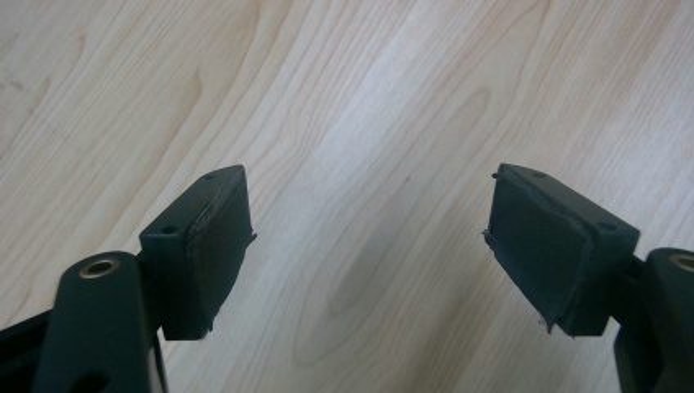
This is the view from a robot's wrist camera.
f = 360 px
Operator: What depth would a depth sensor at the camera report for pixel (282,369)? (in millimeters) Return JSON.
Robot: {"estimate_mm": 130}
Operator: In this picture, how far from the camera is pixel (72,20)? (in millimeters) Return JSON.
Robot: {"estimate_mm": 228}
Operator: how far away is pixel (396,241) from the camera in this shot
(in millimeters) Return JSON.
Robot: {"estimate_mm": 133}
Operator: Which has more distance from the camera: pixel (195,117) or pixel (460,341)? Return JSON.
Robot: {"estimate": "pixel (195,117)"}
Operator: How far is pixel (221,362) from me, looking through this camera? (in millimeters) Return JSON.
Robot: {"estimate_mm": 136}
